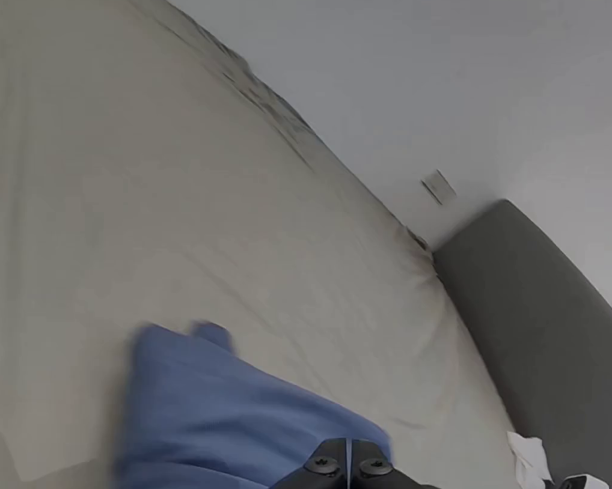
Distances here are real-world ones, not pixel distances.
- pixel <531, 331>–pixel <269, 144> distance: 103.2 centimetres.
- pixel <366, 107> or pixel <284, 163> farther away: Pixel <366, 107>.
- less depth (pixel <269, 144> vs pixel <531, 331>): Pixel <269, 144>.
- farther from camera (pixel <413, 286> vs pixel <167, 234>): Pixel <413, 286>.
